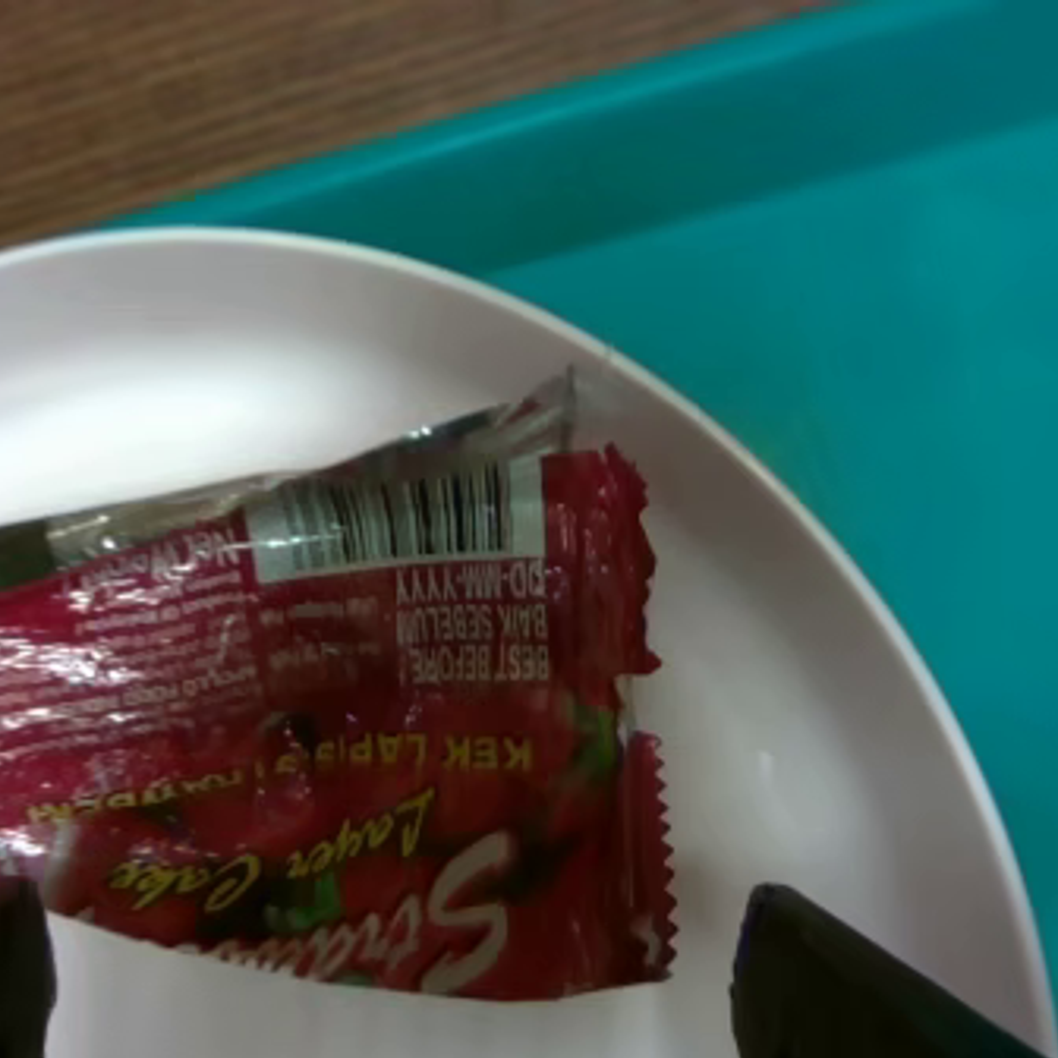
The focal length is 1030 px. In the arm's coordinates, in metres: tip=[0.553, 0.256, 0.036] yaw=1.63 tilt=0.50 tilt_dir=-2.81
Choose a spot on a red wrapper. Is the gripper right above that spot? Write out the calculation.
Red wrapper: pixel (281, 713)
Spot straight below the gripper: (407, 893)
Gap right in the picture ~ -0.014 m
Gap up in the picture ~ 0.019 m
Picture right, in the arm's axes = (cos(yaw), sin(yaw)) = (cos(1.63), sin(1.63)) = (-0.059, 0.998)
Picture up, in the arm's axes = (-sin(yaw), cos(yaw)) = (-0.998, -0.059)
Move = gap right * picture right + gap up * picture up = -0.014 * (-0.059, 0.998) + 0.019 * (-0.998, -0.059) = (-0.018, -0.015) m
Target = tip + move = (0.553, 0.256) + (-0.018, -0.015) = (0.535, 0.241) m
Distance to move = sqrt((-0.018)**2 + (-0.015)**2) = 0.023 m
Lined up (within 0.02 m)? 0.023 >= 0.02, so no
